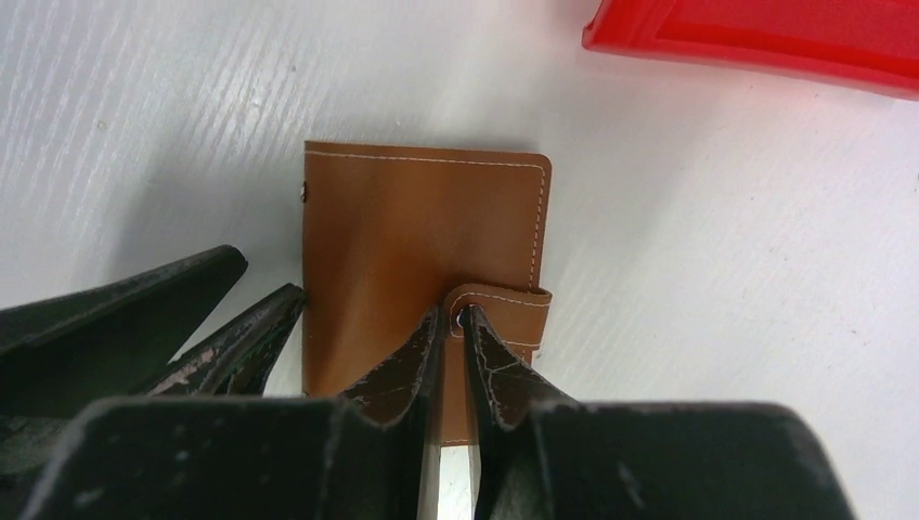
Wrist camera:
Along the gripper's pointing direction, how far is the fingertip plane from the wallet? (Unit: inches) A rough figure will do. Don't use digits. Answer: One inch
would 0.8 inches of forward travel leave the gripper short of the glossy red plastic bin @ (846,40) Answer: Yes
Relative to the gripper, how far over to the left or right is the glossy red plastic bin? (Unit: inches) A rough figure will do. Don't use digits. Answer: Four inches to the right
